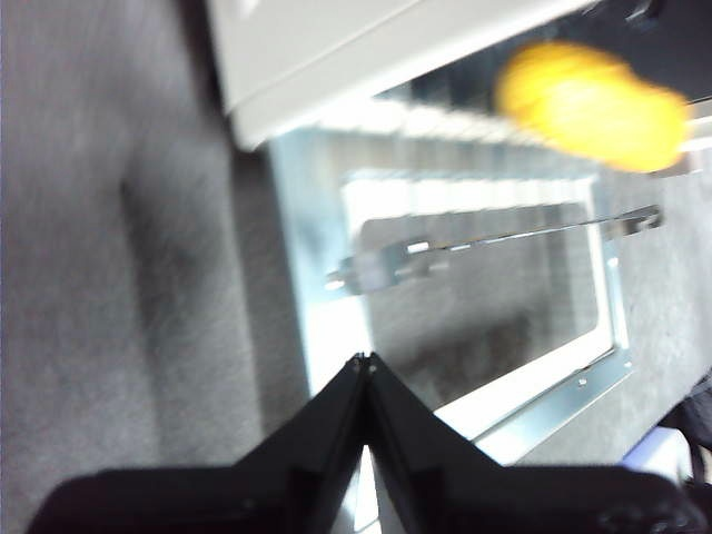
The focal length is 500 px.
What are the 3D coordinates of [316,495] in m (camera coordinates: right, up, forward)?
(-0.007, -0.032, 0.071)

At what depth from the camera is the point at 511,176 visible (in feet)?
1.091

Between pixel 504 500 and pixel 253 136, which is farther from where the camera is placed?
pixel 253 136

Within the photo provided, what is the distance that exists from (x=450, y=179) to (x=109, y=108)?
0.176 m

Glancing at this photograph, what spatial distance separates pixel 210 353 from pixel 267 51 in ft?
0.359

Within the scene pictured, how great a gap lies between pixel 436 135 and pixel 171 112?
0.141 m

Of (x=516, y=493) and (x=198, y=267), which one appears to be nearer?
(x=516, y=493)

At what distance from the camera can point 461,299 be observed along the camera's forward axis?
0.299 meters

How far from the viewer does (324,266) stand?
214mm

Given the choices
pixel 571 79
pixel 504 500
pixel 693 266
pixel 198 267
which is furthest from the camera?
pixel 693 266

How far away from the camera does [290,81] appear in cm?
14.8

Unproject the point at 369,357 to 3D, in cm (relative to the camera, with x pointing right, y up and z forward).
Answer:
(0.1, -2.3, 12.7)

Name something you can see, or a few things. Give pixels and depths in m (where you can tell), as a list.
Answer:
- open door (322, 322)
- corn (592, 106): 0.242 m

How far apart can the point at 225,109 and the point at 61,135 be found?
0.198ft

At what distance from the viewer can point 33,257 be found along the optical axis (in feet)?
0.508

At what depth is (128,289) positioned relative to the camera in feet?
0.567

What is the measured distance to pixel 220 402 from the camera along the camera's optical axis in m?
0.194

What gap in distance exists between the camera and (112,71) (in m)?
0.174
